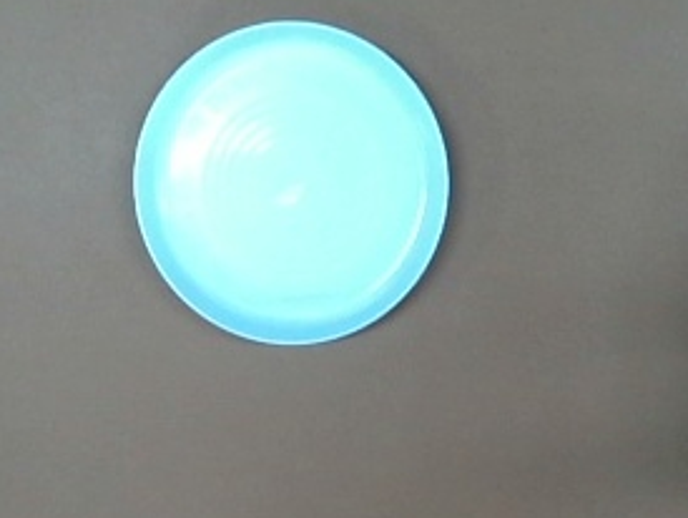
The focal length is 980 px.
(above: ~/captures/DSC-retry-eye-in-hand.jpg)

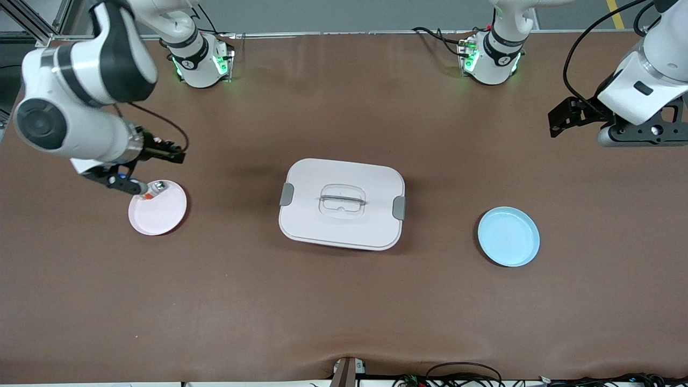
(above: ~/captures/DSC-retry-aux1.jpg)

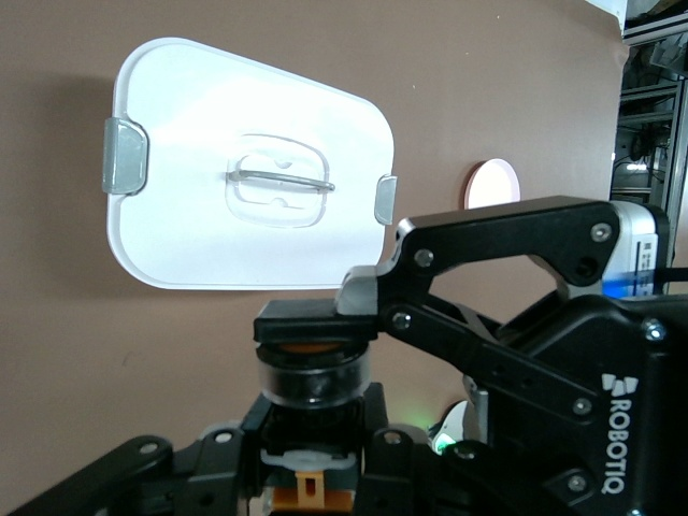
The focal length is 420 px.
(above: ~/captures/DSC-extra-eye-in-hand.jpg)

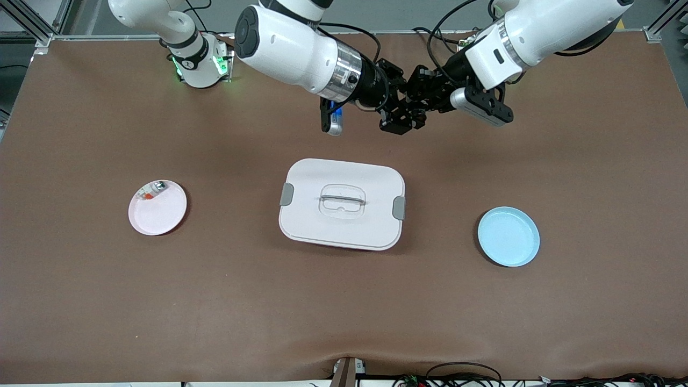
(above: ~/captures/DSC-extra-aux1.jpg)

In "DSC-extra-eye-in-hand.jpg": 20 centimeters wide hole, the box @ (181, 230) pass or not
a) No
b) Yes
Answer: a
